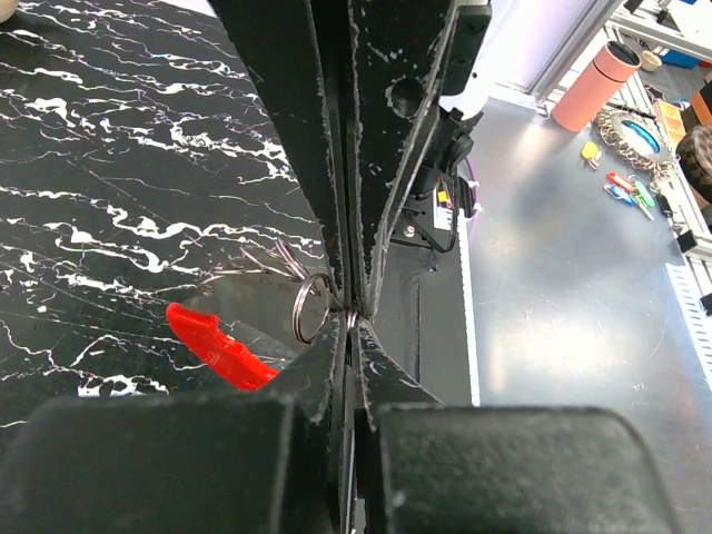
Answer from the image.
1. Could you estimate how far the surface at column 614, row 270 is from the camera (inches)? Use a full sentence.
The estimated depth of the surface at column 614, row 270 from the camera is 24.0in.
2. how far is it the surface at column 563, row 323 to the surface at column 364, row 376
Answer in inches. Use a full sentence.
The 3D distance between the surface at column 563, row 323 and the surface at column 364, row 376 comes to 20.2in.
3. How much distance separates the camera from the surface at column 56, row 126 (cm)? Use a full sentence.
In camera coordinates, the surface at column 56, row 126 has a depth of 48.2cm.
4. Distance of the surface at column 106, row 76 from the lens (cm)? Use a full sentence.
Measured from the camera, the surface at column 106, row 76 is 53.8cm away.
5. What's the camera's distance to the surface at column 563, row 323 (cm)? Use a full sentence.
Along the camera's viewing axis, the surface at column 563, row 323 is 53.7cm out.
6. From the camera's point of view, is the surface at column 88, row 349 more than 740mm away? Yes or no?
No
